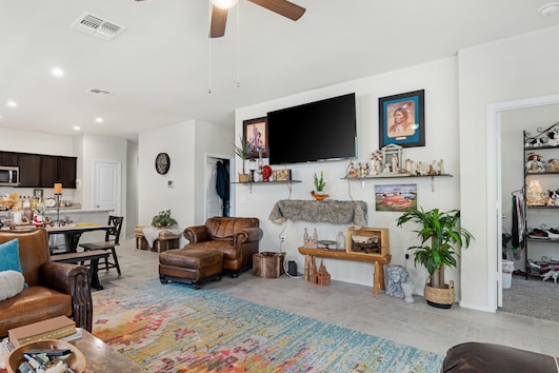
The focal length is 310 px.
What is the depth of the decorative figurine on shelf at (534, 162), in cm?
453.1
